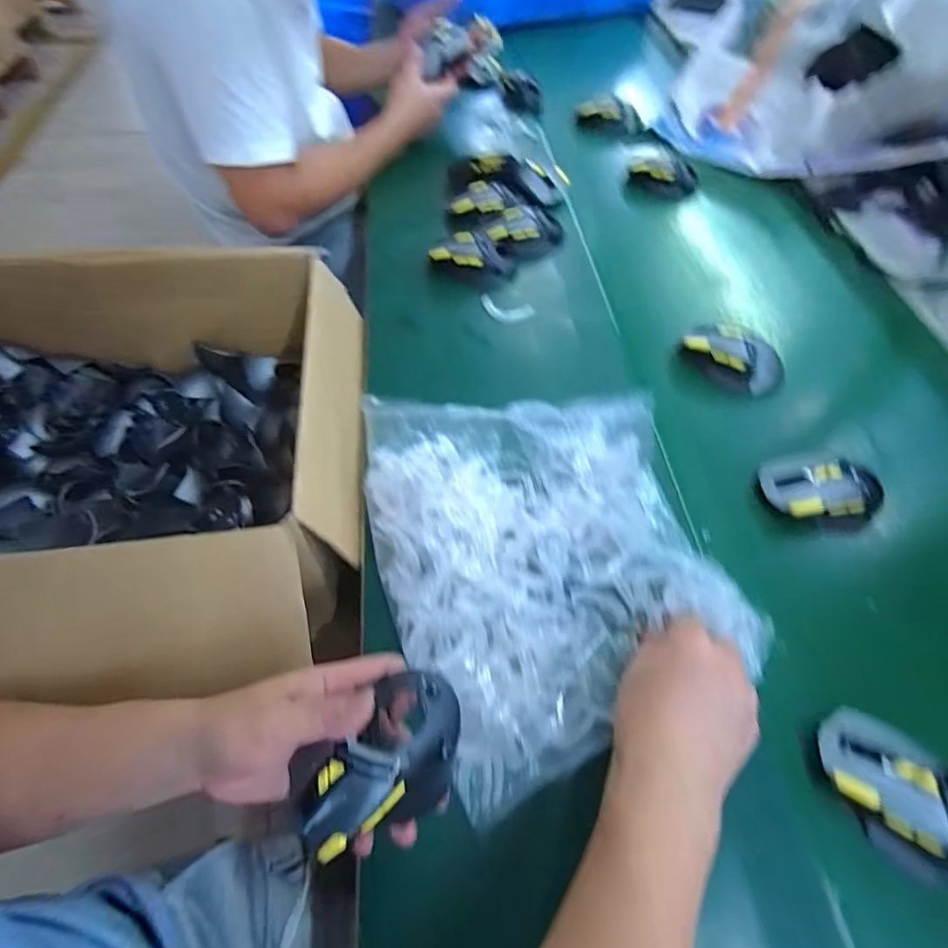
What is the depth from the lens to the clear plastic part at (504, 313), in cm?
66.4
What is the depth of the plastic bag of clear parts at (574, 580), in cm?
45.4
